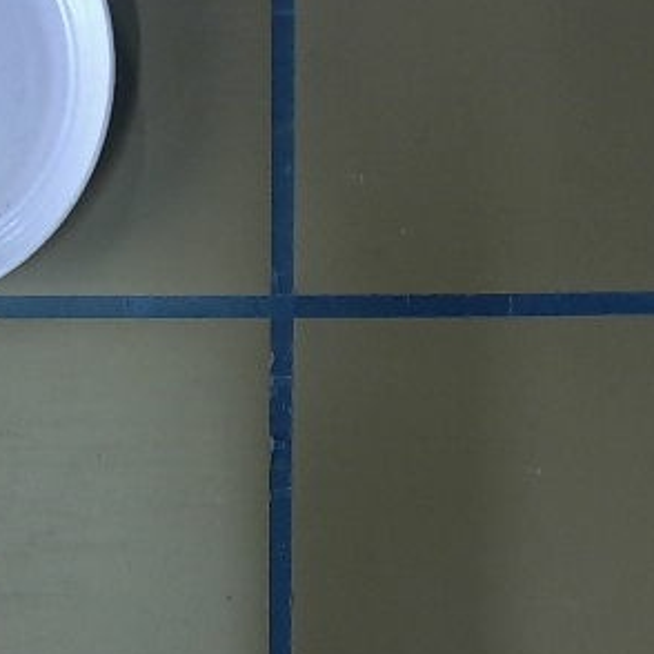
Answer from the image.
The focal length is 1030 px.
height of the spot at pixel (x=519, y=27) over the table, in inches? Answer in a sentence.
Measured up from the table, the spot at pixel (x=519, y=27) is at 0.0 in.
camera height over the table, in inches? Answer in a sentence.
The camera is 17.2 in above the table.
